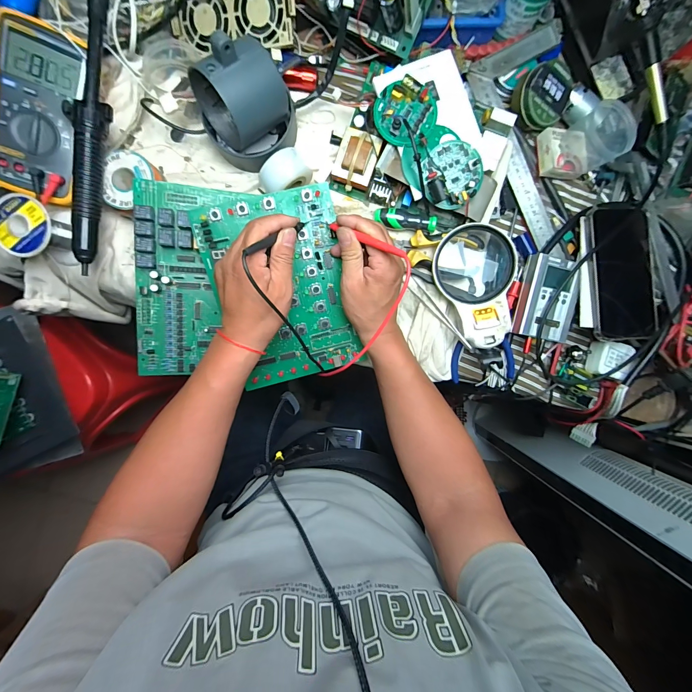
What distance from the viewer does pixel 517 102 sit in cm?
39.9

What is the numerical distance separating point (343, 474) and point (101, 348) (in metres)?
0.61

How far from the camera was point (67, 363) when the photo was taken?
0.61 m

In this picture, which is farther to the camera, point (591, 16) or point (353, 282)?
point (591, 16)

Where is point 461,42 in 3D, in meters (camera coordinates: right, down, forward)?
(0.138, -0.364, 0.385)

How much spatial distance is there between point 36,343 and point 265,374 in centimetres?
51.4

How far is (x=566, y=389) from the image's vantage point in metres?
0.44

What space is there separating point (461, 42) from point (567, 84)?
0.14 m

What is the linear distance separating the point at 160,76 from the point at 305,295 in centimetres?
32.6

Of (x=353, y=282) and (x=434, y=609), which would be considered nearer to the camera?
(x=434, y=609)

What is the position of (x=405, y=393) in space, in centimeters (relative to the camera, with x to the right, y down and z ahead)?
(7.1, 5.7, 38.1)

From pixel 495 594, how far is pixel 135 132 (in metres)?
0.63

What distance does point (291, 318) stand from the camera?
1.299 ft

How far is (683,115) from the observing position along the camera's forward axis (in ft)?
1.34

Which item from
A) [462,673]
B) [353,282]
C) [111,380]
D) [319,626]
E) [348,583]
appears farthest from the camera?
[111,380]

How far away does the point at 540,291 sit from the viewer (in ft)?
1.31

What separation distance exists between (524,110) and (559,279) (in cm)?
21.2

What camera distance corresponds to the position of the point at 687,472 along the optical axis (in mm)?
589

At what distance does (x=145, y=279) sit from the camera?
0.38m

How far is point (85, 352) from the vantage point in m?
0.65

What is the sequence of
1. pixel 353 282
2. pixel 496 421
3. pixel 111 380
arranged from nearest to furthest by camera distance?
pixel 353 282 < pixel 111 380 < pixel 496 421

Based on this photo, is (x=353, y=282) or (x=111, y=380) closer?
(x=353, y=282)

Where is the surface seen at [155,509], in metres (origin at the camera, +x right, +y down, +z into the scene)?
(-0.178, 0.153, 0.302)
